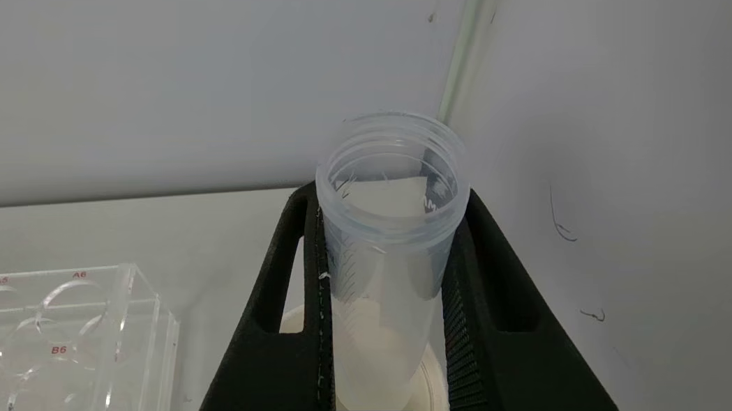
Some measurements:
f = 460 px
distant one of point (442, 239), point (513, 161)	Point (513, 161)
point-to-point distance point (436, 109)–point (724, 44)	20.7 cm
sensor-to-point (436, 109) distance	32.3 cm
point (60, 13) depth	22.6 cm
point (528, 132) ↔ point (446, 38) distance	8.8 cm
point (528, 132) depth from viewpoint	22.8 cm
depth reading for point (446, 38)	27.8 cm
